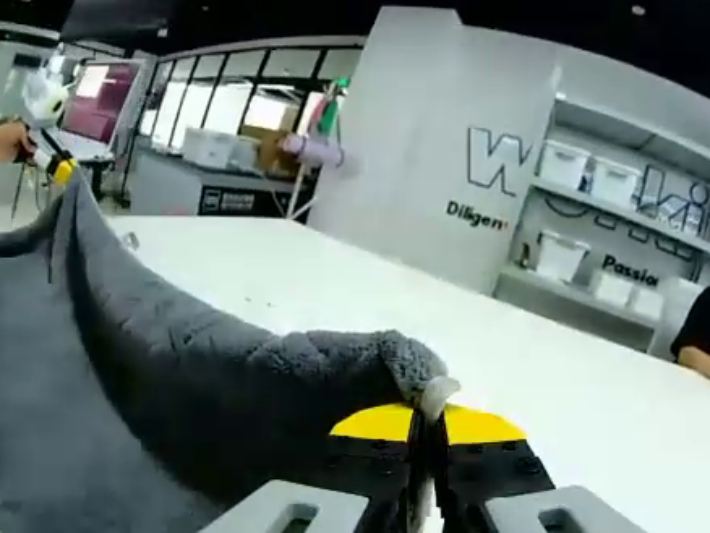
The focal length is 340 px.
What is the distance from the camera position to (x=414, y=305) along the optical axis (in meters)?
0.694

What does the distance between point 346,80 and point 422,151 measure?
1617 mm

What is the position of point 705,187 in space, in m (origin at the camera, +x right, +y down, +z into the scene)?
(2.597, -0.576, 1.504)

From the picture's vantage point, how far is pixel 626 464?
0.261 m

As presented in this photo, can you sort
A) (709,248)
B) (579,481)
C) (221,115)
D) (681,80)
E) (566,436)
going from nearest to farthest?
(579,481), (566,436), (709,248), (681,80), (221,115)

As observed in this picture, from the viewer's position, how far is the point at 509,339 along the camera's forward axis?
24.46 inches

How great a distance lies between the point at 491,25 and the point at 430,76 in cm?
76.3

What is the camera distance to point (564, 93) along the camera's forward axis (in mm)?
2026

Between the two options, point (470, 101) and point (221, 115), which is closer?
point (470, 101)

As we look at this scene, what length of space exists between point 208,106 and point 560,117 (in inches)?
195.54

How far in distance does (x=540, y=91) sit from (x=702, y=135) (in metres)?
1.451

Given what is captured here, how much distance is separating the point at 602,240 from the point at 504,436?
260.1 centimetres

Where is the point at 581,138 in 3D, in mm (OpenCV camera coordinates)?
(1626, -944, 1990)

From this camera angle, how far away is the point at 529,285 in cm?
223.5

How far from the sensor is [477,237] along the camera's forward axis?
247.8 cm

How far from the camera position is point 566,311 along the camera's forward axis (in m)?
2.128

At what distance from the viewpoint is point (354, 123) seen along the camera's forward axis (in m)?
2.709

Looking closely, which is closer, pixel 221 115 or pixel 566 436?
pixel 566 436

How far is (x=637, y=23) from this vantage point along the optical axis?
1.304 metres

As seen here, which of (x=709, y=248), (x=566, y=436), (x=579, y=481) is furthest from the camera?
(x=709, y=248)

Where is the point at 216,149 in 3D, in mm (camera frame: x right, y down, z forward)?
(-1023, -804, 2226)

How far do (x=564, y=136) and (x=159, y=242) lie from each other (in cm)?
256.7

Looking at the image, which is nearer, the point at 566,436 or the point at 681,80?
the point at 566,436
